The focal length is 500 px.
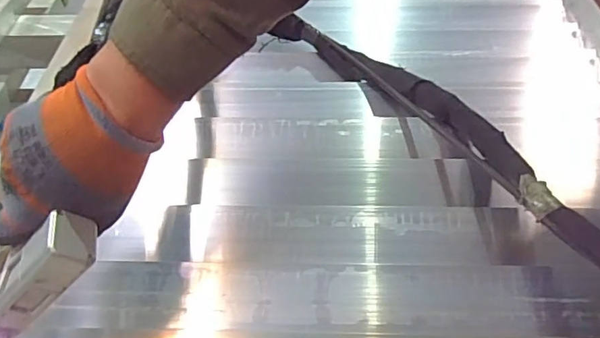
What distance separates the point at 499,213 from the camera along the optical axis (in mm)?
548

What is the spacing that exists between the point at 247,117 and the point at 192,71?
0.327m

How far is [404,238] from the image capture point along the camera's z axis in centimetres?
53.8

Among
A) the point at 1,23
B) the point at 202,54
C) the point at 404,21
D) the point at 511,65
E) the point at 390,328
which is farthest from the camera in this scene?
the point at 1,23

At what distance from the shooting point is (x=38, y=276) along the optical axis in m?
0.328

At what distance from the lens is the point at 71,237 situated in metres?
0.332

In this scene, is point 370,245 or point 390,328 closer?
point 390,328

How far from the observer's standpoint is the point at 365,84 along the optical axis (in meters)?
0.696

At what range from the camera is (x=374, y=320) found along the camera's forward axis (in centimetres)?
47.7

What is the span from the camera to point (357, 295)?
48.8cm

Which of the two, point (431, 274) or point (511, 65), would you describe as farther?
point (511, 65)

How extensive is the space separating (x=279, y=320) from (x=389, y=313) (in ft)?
0.351

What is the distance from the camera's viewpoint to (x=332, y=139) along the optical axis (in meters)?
0.643

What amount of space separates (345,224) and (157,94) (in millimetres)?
273

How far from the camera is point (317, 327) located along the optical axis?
47.3cm

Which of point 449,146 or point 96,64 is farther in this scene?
point 449,146

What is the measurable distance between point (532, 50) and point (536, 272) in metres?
0.406

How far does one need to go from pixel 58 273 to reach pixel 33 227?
41 millimetres

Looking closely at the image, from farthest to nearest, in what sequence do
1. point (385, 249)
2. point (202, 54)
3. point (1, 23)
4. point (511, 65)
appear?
point (1, 23)
point (511, 65)
point (385, 249)
point (202, 54)

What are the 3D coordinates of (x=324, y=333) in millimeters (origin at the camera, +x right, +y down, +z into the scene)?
(23, 152, 453)

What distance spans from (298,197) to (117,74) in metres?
0.292

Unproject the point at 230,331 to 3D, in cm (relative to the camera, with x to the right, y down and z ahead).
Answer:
(-6.6, 15.4, 46.0)

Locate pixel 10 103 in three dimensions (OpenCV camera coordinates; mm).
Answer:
(-708, -158, 1210)
